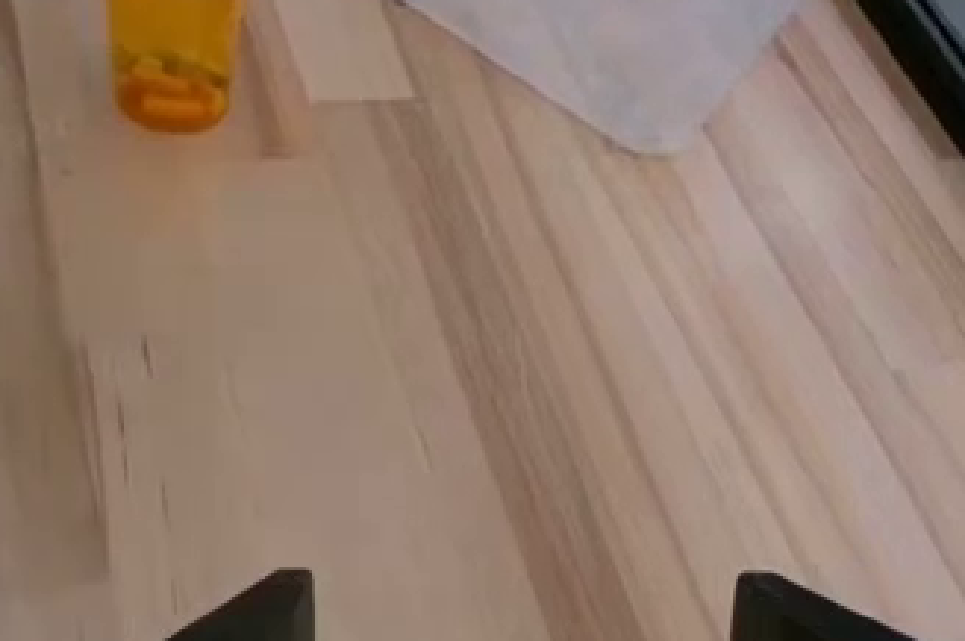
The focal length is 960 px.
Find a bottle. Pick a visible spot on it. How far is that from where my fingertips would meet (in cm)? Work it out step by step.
Where the fingertips would meet: at (541, 609), depth ≈ 10.9 cm
Bottle: at (163, 16), depth ≈ 27.9 cm
Forward = object depth − fingertip depth = 27.9 − 10.9 = 17.0 cm
Right of the fingertips ≈ -9.5 cm
Down from the fingertips ≈ -14.6 cm
Distance = √(forward² + right² + down²) = √(17.0² + (-9.5)² + (-14.6)²) = 24.3 cm
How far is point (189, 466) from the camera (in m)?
0.26
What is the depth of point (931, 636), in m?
0.30
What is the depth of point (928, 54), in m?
0.44
